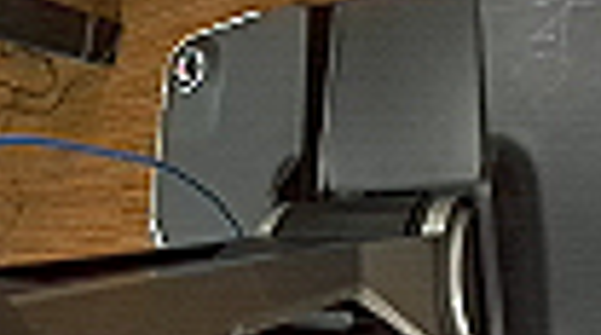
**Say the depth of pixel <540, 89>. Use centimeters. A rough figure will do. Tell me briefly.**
42cm, roughly.

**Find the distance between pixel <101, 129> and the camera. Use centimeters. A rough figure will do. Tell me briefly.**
About 97cm from the camera.

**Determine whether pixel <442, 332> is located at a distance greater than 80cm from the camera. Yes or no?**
no

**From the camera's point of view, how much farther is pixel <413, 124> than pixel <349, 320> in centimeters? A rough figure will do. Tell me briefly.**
About 16cm further away.

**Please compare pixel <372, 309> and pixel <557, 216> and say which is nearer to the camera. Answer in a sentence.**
Pixel <372, 309> sits closer.

